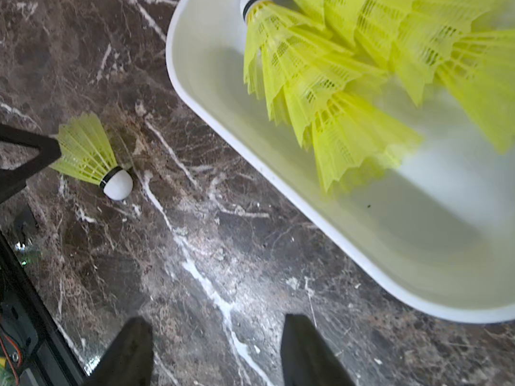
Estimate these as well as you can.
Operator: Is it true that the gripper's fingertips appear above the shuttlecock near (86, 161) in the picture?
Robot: no
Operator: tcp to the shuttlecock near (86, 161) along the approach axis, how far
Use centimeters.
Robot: 19.3
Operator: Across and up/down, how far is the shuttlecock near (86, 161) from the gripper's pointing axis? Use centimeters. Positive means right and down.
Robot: -12.1, 5.2
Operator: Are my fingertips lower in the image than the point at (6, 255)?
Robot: yes
